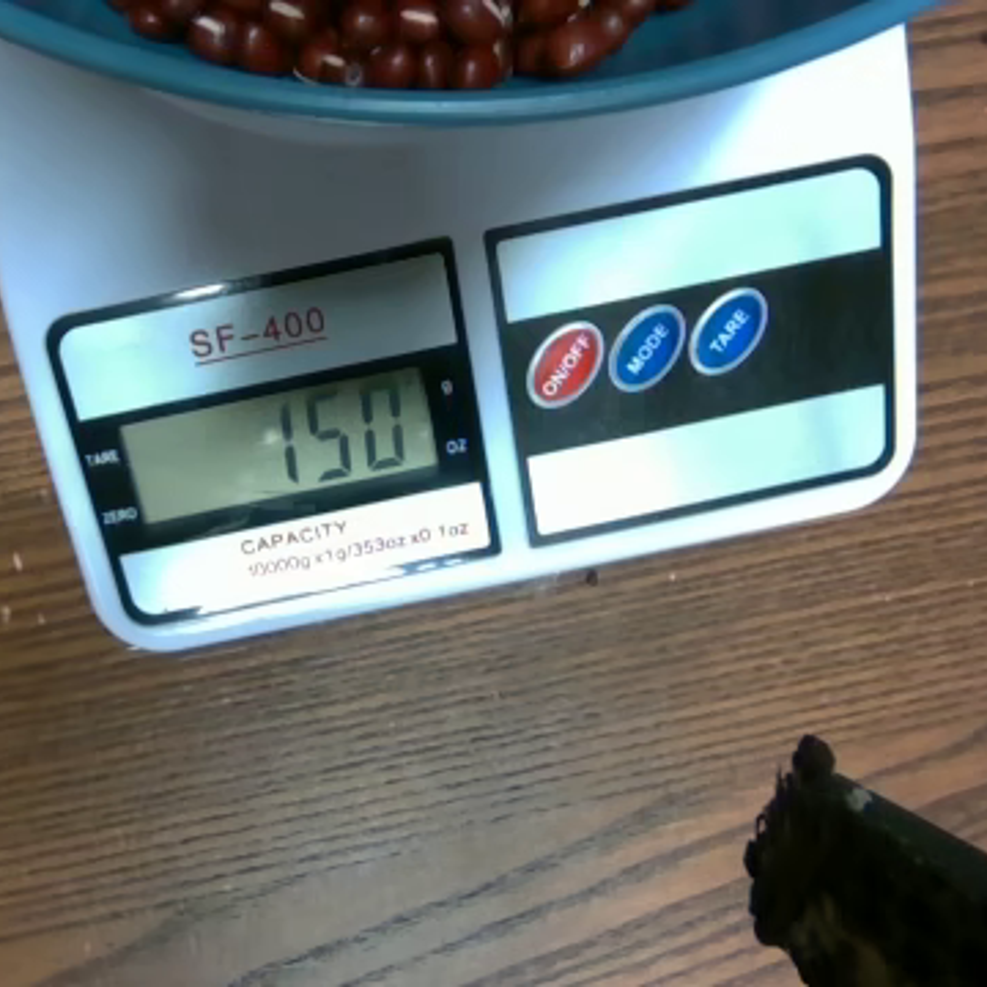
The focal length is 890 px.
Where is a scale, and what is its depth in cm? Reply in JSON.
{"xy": [305, 220], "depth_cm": 14.4}
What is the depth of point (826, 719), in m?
0.19
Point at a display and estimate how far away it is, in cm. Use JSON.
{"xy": [278, 442], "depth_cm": 15.3}
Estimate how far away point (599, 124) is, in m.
0.14
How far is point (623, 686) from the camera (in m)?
0.18
